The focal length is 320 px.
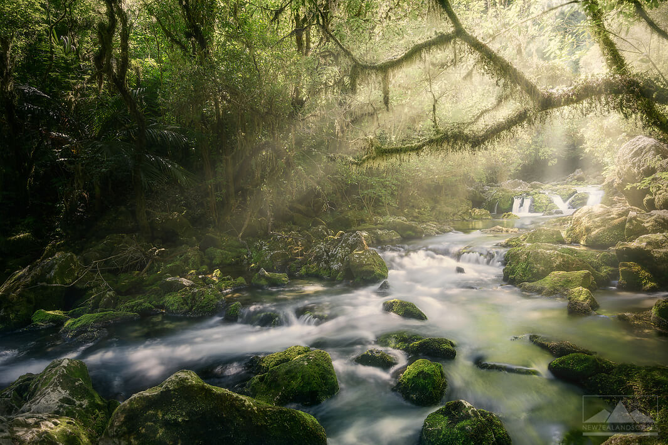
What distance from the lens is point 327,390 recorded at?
4.48 m

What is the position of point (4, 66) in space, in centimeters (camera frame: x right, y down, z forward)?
(-848, -403, 812)

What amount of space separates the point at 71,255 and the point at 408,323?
835cm

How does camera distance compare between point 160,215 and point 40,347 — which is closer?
point 40,347

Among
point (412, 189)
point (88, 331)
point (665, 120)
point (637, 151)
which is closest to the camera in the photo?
point (665, 120)

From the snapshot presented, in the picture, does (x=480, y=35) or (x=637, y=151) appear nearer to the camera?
(x=480, y=35)

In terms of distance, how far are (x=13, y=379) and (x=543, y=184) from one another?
108 feet

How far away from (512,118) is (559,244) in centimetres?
668

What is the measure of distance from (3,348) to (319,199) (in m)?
11.2

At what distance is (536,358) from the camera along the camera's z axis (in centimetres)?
505

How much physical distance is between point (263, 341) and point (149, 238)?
632cm

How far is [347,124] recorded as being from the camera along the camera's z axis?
414 inches

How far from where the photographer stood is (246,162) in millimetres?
11156

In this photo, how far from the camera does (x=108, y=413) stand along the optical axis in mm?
3803

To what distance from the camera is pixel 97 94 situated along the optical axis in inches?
348

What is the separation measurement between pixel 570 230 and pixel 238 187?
466 inches

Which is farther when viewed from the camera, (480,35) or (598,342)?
(480,35)

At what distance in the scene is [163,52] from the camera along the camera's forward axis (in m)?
9.95

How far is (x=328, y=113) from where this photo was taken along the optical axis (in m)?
10.1

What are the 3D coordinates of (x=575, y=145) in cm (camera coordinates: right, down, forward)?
(2287, -734, 2989)

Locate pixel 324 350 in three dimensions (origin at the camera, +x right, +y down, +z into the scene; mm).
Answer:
(-180, 2444, 6043)

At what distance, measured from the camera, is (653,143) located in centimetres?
1045

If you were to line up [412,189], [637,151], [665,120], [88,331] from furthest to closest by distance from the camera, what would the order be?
[412,189] → [637,151] → [88,331] → [665,120]
